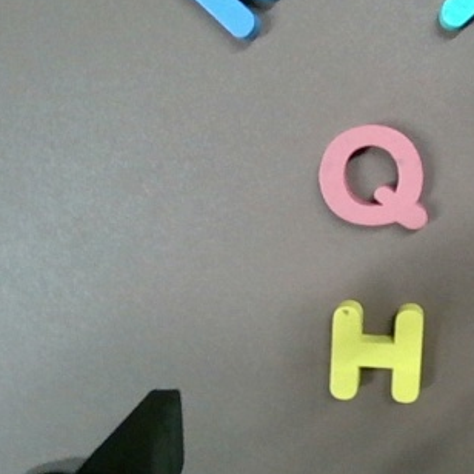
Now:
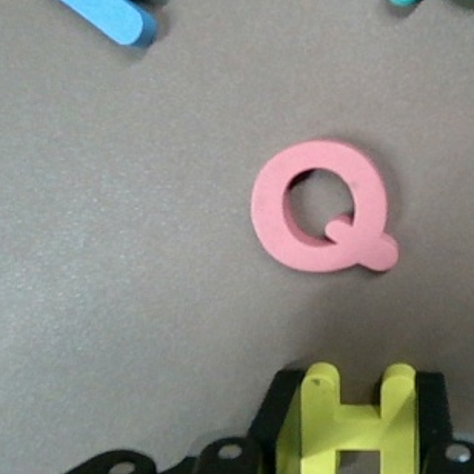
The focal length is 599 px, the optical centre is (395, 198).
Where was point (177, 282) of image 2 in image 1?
[252, 224]
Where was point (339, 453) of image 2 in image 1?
[360, 369]
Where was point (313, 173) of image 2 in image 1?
[368, 149]
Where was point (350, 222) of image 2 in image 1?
[393, 189]
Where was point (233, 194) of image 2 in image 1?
[304, 160]
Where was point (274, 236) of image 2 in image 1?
[335, 194]
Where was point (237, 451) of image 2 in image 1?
on the gripper
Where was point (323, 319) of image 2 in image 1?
[362, 264]
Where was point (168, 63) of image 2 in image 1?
[266, 54]
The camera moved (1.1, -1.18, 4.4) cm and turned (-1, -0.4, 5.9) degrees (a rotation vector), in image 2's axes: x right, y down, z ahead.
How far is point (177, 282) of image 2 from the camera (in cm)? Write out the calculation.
Match in image 1: (252, 224)
Lens distortion: small
With the camera's turn undone = (252, 224) rotated by (1, 0.4, -5.9) degrees = (259, 228)
Parallax in x = 259 - 177 = 82 px
Pixels from centre = 259 - 395 = -136 px
Depth = (focal length * move right - pixels from centre * move ahead) / parallax = (599 * 1.1 - (-136) * 4.4) / 82 = (658.9 - (-598.4)) / 82 = 1257.3 / 82 = 15.3 cm
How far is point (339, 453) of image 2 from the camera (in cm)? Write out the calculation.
Match in image 1: (360, 369)
Lens distortion: small
With the camera's turn undone = (360, 369) rotated by (1, 0.4, -5.9) degrees = (381, 360)
Parallax in y = 360 - 453 = -93 px
Pixels from centre = 360 - 198 = 162 px
Depth = (focal length * move down - pixels from centre * move ahead) / parallax = (599 * (-1.18) - 162 * 4.4) / (-93) = (-706.82 - 712.8) / (-93) = -1419.62 / (-93) = 15.3 cm
